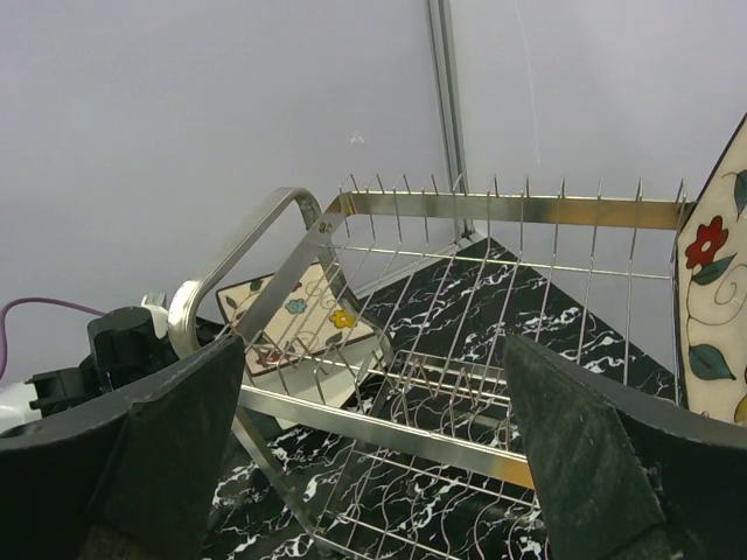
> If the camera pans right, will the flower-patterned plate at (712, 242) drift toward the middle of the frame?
yes
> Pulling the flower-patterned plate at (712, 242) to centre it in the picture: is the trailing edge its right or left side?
right
